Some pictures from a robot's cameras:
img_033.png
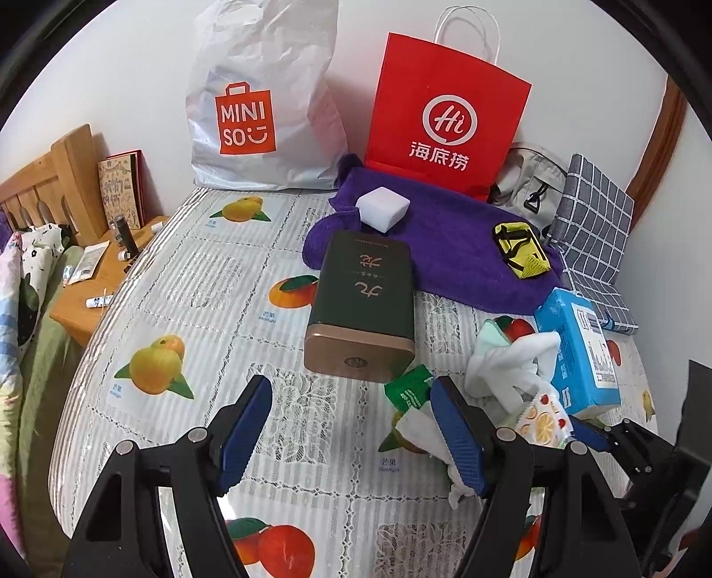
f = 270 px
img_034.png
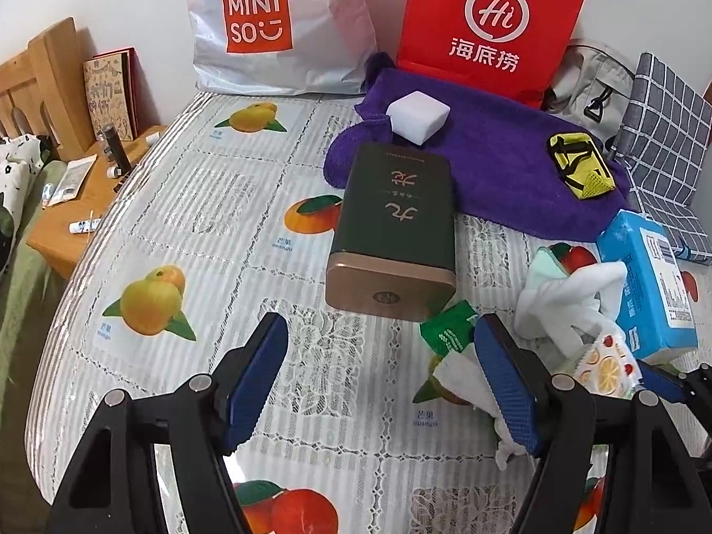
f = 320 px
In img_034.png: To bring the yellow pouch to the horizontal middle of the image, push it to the left.
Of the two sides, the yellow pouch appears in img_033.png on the right.
